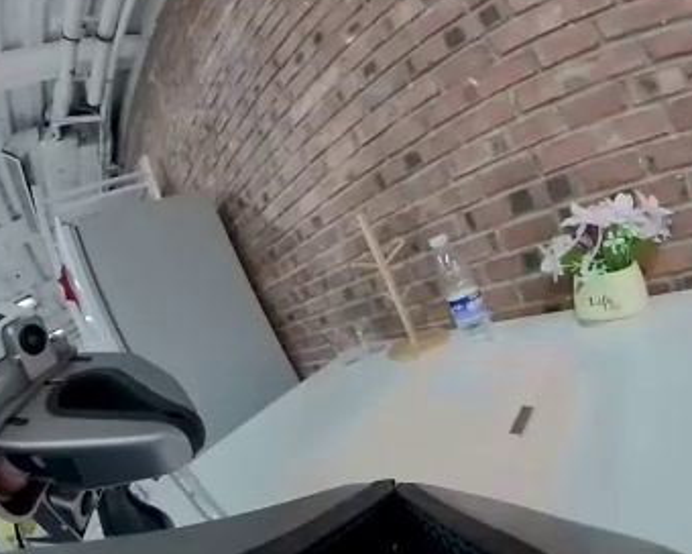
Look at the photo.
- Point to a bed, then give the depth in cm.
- No bed visible.
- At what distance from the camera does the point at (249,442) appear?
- Approximately 60.8 cm.
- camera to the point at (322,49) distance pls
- Approximately 73.1 cm.
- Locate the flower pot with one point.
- (609,290)
